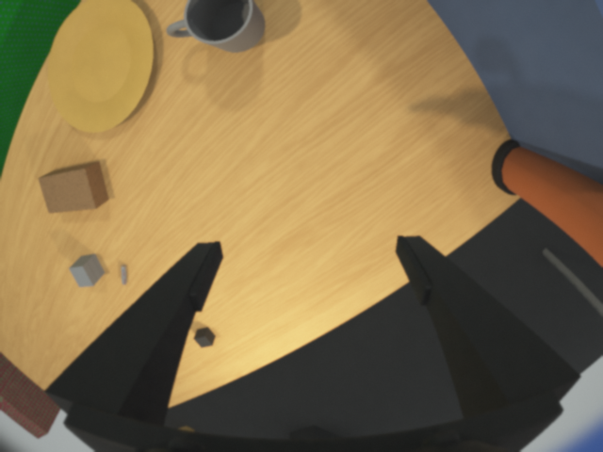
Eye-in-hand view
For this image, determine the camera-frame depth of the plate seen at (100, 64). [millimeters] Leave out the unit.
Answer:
323
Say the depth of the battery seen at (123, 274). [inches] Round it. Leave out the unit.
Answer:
19
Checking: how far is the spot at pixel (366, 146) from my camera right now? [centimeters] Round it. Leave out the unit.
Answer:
39
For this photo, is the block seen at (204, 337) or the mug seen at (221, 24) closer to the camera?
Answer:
mug
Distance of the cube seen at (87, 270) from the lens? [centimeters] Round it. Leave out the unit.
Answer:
45
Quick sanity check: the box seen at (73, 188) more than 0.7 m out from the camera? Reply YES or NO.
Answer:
NO.
